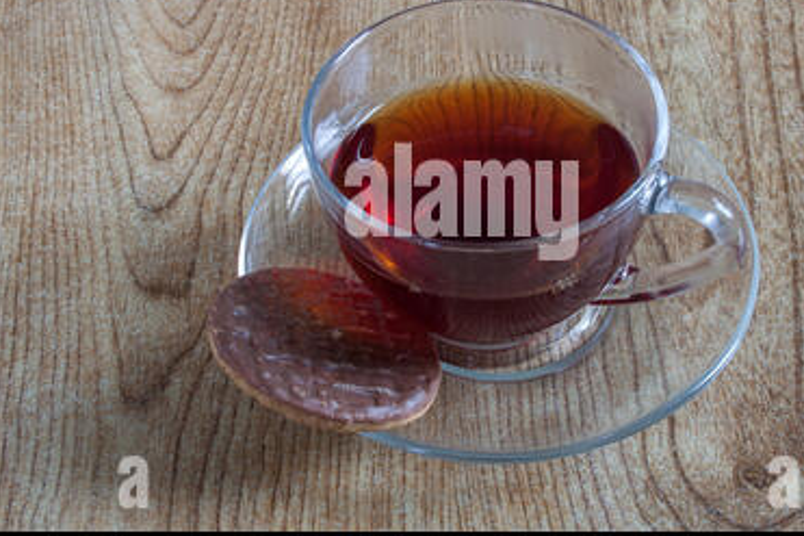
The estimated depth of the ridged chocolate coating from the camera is forty-five centimetres.
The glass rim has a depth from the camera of forty-two centimetres.
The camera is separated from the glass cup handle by forty-six centimetres.
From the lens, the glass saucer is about forty-six centimetres away.
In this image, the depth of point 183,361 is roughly forty-eight centimetres.
